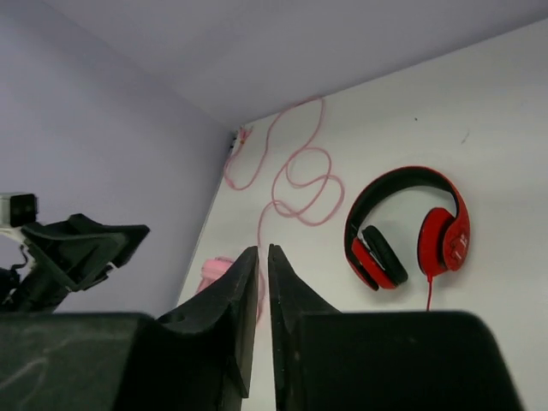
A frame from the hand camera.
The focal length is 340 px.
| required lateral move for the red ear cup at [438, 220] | right |
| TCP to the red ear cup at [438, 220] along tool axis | 16 cm |
